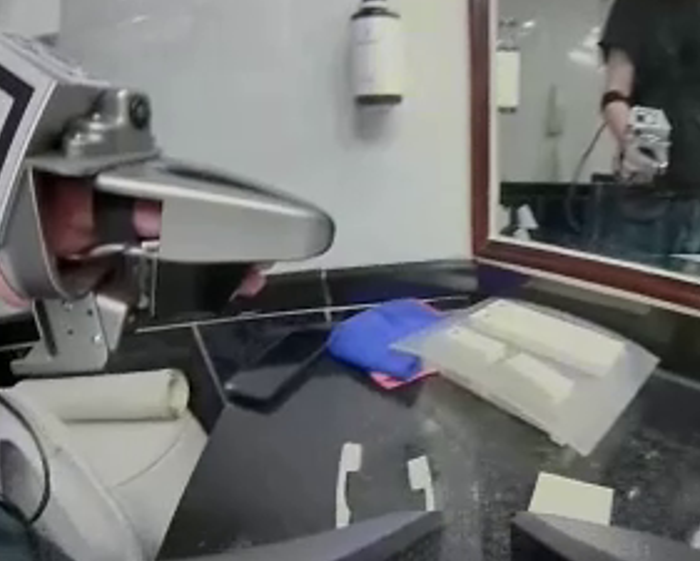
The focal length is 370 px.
From the viewpoint, point x=569, y=499 is farther than point x=150, y=190 by approximately 69 mm.
From the viewpoint, point x=369, y=230 is farther than point x=477, y=437 by approximately 229 mm.
From the viewpoint, point x=317, y=48 is farther than point x=561, y=392 by approximately 188 mm.
The image puts point x=422, y=168 at a depth of 521 mm.
Measured point to point, point x=369, y=230 and point x=569, y=499 are 438 mm apart.
